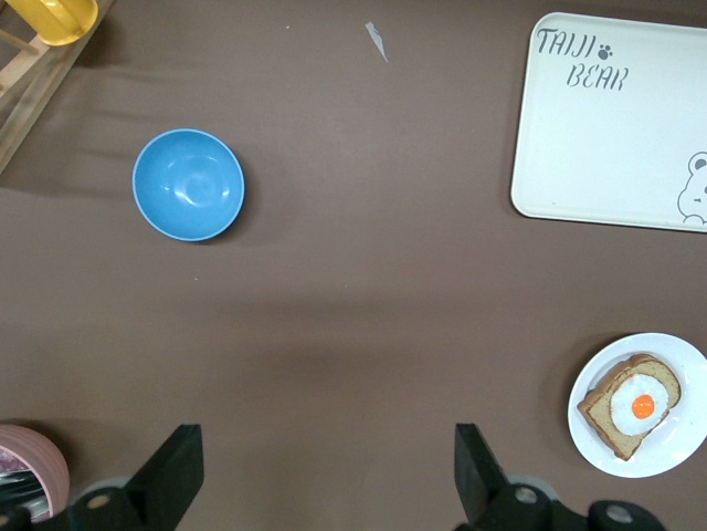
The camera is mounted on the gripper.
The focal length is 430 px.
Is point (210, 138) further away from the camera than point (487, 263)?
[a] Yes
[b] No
b
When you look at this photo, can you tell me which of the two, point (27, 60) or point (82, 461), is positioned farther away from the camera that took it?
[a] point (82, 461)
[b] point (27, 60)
a
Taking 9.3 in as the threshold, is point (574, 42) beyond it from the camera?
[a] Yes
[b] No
a
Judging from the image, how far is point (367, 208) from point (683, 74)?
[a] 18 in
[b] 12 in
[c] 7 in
a
